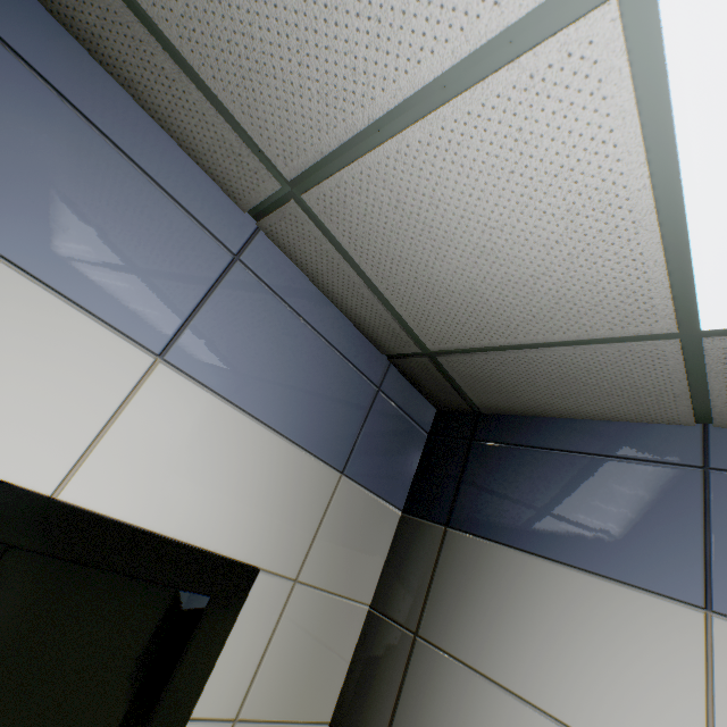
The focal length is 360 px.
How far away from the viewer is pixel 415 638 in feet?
5.55

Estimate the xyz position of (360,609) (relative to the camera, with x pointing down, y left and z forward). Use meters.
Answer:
(1.27, 0.01, 1.87)

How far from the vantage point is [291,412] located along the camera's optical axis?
5.33ft

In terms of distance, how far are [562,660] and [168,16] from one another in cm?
240

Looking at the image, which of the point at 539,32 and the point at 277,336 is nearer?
the point at 539,32

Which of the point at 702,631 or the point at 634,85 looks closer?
the point at 634,85

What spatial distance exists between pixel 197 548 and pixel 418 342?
1277 mm

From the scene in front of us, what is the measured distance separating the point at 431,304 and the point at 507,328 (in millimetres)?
320

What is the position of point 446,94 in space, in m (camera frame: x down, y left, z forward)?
(-0.64, -0.20, 0.87)

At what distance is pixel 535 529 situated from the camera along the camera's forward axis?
5.41 ft

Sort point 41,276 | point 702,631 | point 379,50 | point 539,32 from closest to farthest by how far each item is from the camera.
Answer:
point 539,32 → point 379,50 → point 41,276 → point 702,631

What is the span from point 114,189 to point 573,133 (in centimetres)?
134

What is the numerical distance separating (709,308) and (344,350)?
1.37m

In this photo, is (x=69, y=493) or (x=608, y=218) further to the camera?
(x=69, y=493)

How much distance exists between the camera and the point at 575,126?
81 centimetres

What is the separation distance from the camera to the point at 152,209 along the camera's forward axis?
1.26 meters

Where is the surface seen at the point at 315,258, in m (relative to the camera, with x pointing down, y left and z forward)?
(-0.45, 0.21, 1.57)

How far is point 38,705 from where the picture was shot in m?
1.09

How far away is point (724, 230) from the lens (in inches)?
34.1

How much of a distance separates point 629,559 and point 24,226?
2.32m

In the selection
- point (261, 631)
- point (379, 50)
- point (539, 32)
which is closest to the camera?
point (539, 32)

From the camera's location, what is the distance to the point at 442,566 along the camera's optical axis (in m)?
1.81

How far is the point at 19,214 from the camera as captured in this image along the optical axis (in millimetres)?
1024
